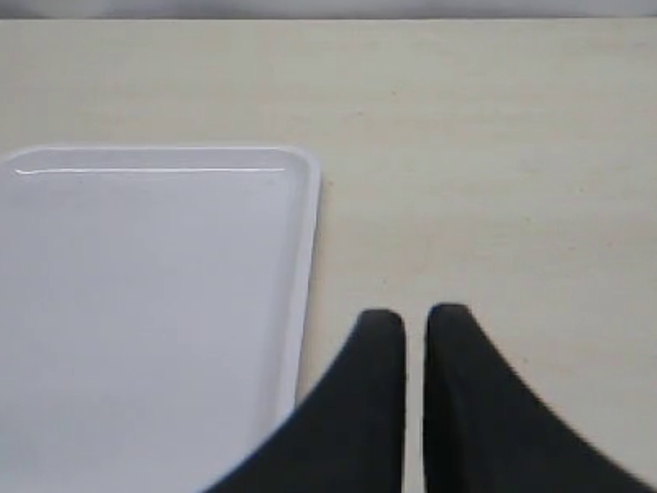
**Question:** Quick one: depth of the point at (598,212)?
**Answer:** 16.5 in.

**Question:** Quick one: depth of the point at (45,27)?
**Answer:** 24.4 in.

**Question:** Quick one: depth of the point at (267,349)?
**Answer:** 14.0 in.

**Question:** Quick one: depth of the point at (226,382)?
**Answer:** 13.6 in.

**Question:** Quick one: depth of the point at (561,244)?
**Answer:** 15.7 in.

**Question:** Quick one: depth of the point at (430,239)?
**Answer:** 16.0 in.

